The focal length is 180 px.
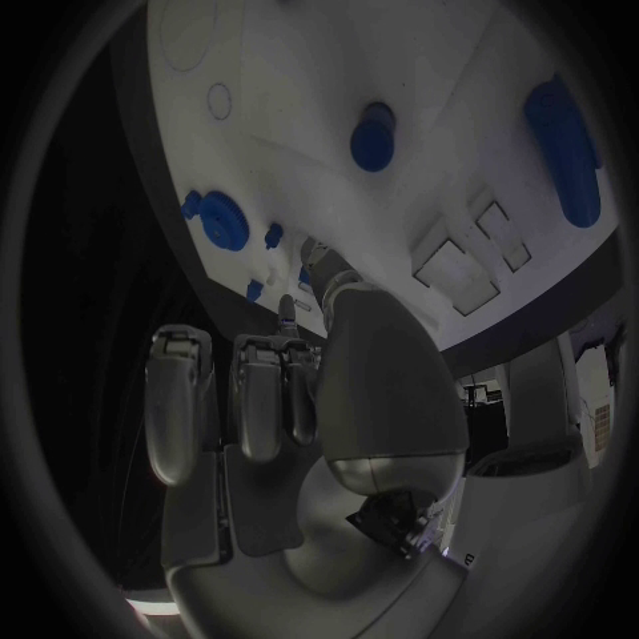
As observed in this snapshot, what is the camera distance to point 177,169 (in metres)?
0.13

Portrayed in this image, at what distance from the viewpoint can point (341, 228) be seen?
14.3 centimetres

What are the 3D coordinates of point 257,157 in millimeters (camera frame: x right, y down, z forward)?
(-45, -101, 113)

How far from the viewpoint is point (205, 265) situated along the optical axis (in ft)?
0.90

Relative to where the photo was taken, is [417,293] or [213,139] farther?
[417,293]

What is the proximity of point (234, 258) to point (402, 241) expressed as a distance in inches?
8.24

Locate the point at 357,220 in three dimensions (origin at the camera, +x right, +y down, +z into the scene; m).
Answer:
(0.033, -0.063, 0.132)

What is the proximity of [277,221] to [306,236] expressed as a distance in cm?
3.1

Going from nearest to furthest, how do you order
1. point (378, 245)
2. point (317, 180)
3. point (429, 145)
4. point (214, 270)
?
point (429, 145)
point (317, 180)
point (378, 245)
point (214, 270)

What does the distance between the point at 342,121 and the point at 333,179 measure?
0.132 ft

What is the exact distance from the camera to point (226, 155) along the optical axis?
0.12 m

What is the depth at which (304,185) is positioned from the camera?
123 mm

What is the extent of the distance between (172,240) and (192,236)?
0.282 feet

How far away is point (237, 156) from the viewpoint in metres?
0.12

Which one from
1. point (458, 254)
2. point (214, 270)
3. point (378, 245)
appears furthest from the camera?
point (214, 270)

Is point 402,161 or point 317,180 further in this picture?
point 317,180

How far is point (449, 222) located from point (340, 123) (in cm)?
9.0

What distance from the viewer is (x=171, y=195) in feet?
0.55

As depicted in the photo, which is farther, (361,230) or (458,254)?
(361,230)

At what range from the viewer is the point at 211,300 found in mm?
403

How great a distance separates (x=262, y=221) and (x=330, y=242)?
7.0 cm

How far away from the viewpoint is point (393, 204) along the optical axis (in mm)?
111

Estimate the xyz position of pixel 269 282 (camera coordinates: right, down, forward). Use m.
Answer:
(-0.057, -0.036, 0.215)
